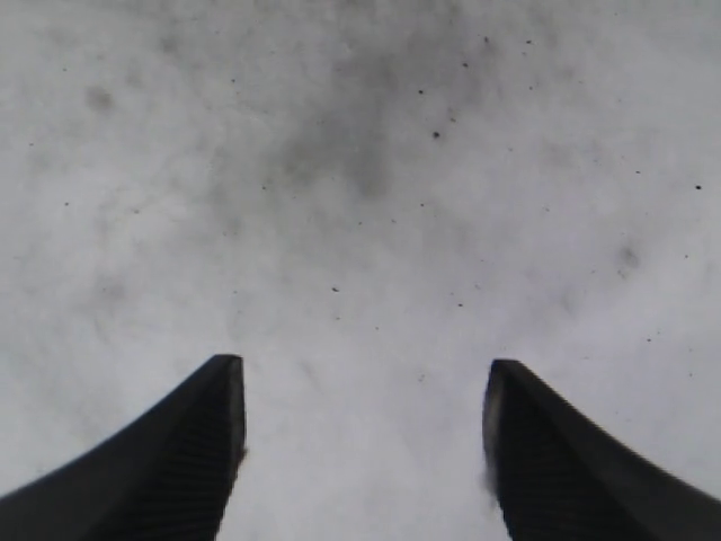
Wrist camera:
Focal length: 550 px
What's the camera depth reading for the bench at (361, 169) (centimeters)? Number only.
18.4

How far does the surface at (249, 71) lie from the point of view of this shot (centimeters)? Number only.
17.7

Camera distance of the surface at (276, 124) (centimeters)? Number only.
18.0

